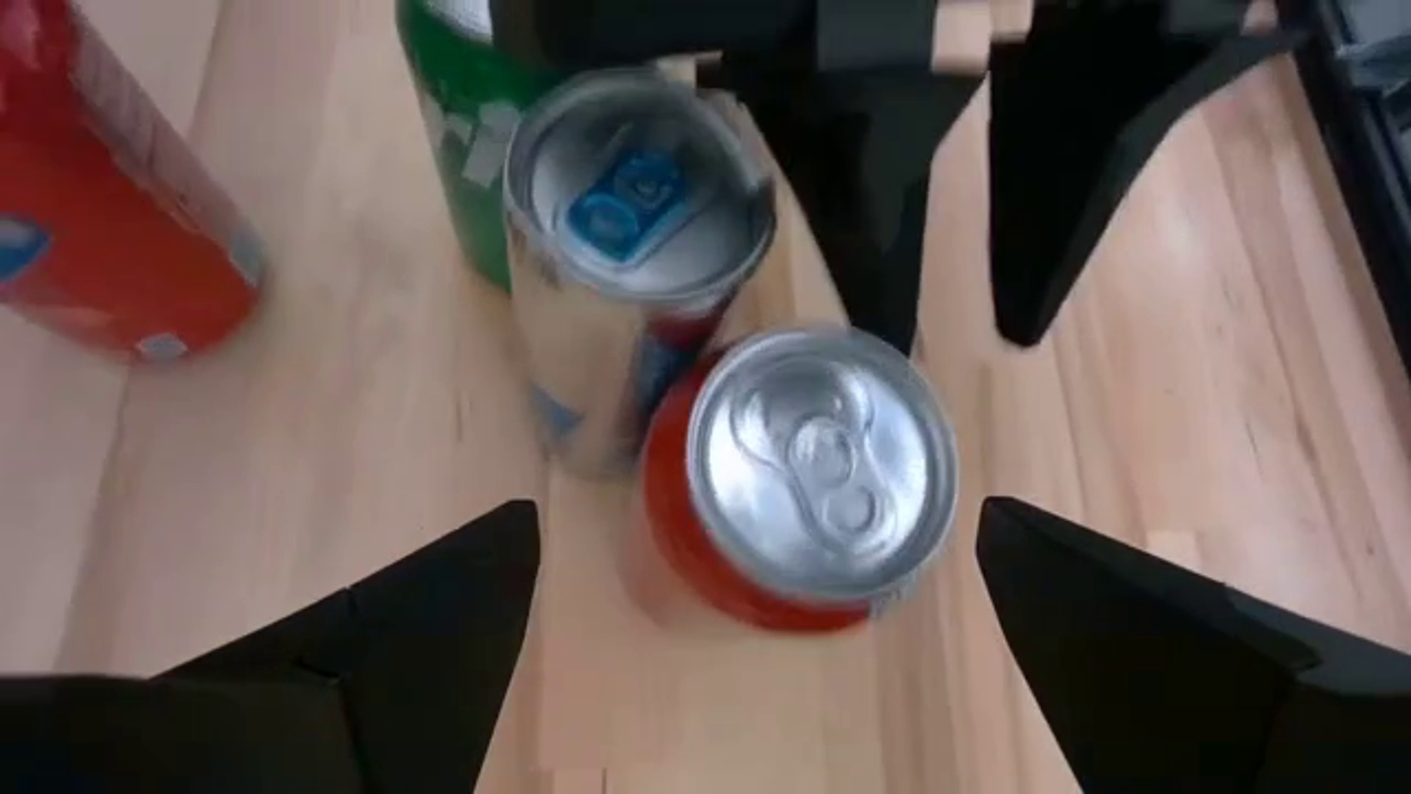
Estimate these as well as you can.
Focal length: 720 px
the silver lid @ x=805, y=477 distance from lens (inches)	5.3
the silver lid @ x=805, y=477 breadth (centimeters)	5.5
